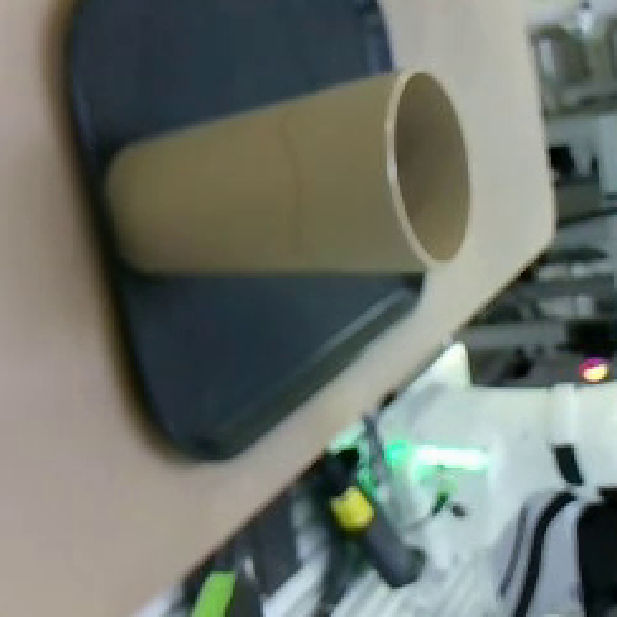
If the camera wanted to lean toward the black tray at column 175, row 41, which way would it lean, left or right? left
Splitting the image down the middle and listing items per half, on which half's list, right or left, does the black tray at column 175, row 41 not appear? right
